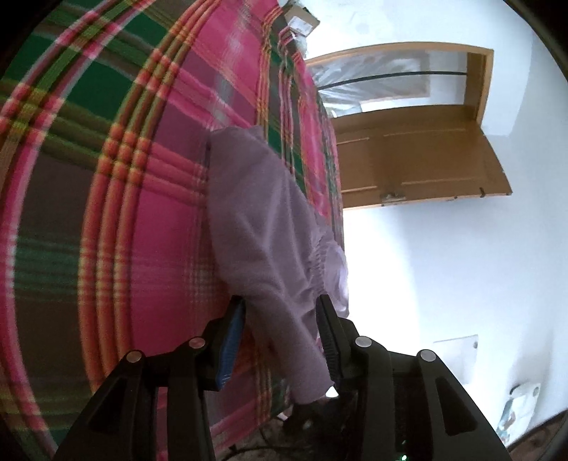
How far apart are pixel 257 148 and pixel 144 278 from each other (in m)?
0.12

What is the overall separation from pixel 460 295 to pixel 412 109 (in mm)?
1677

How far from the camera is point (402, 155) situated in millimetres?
1426

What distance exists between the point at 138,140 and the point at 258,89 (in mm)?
205

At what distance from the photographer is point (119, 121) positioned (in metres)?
0.09

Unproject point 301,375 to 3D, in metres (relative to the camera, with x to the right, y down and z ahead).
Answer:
(0.013, 0.092, 0.132)

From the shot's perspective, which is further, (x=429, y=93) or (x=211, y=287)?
(x=429, y=93)

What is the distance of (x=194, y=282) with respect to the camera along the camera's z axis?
0.450ft

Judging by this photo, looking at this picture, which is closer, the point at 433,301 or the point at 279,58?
the point at 279,58

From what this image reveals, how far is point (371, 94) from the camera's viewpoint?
1.54m

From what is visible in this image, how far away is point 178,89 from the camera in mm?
123

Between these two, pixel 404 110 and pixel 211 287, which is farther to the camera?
pixel 404 110

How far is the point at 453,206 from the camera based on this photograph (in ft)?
4.29

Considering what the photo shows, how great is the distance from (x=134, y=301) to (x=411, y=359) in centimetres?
13.7

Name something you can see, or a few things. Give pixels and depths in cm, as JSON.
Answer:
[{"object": "open wooden door", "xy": [408, 156], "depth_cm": 139.9}, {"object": "purple fleece garment", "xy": [263, 227], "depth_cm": 14.7}, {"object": "plaid bedspread", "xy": [142, 213], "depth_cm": 10.6}]

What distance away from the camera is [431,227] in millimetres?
1381

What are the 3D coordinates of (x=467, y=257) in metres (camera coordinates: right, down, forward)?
(1.393, 0.107, 1.209)

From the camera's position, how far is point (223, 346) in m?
0.08
